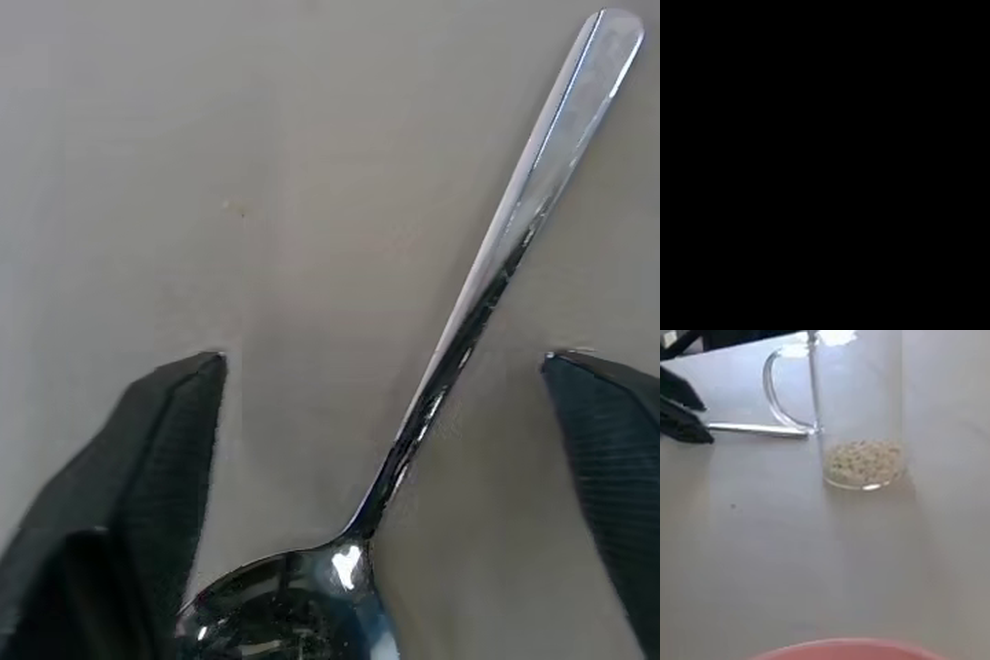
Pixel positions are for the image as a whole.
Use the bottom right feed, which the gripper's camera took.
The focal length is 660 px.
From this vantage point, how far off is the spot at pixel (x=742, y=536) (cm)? 42.7 centimetres
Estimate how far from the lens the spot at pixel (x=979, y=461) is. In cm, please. 48.4 centimetres
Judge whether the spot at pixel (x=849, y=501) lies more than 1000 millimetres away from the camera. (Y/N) N
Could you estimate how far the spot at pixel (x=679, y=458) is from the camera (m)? 0.526 metres
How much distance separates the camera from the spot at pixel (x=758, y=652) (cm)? 32.8 centimetres
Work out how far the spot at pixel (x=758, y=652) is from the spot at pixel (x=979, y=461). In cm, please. 23.8 centimetres
